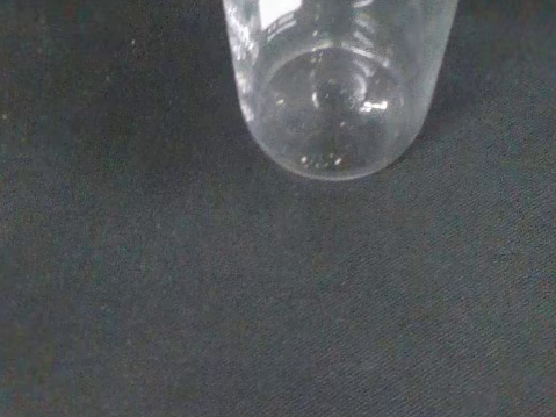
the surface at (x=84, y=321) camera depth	174 mm
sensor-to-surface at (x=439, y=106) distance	197 mm
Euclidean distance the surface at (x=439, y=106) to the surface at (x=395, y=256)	47 mm
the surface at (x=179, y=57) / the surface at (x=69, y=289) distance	75 mm
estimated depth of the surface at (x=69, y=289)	178 mm
